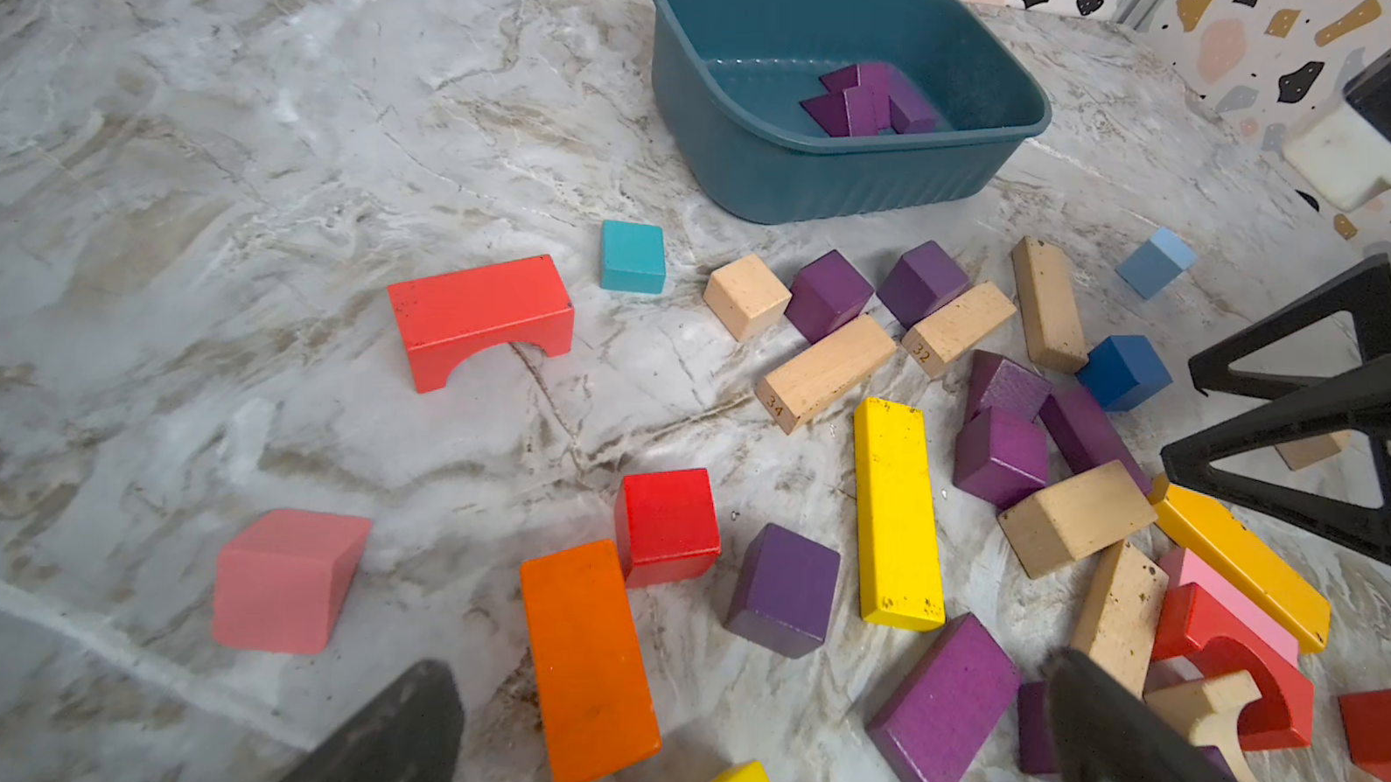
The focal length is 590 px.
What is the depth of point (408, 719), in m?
0.080
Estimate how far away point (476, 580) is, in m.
0.193
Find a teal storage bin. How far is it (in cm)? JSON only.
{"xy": [766, 23], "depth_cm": 39.4}
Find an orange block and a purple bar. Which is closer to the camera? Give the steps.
Orange block: at (585, 650), depth ≈ 17.0 cm
Purple bar: at (930, 730), depth ≈ 19.8 cm
Depths: 17.0 < 19.8
Answer: orange block
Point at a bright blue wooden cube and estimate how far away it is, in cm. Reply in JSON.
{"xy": [1122, 377], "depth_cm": 31.2}
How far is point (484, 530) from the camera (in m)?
0.201
